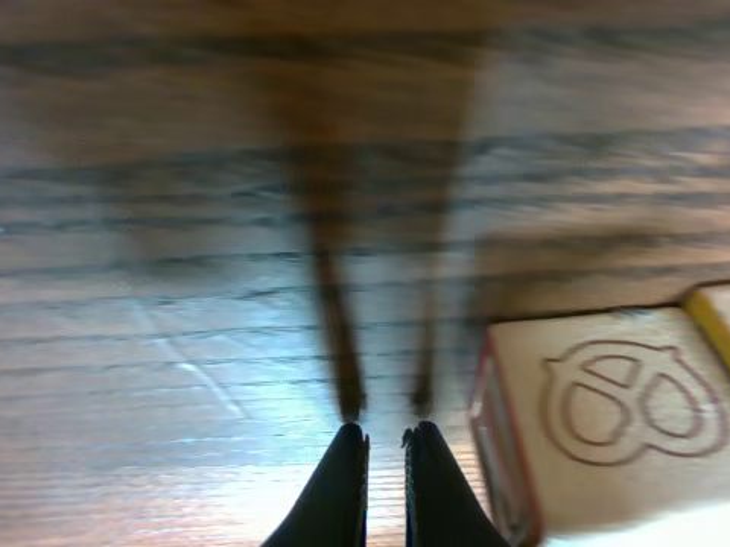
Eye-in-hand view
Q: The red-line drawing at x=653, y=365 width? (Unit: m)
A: My estimate is 0.023 metres.
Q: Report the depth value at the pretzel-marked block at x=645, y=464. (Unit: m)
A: Estimated at 0.061 metres.
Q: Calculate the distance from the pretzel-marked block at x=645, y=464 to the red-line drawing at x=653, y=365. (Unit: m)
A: Best guess: 0.015 metres.
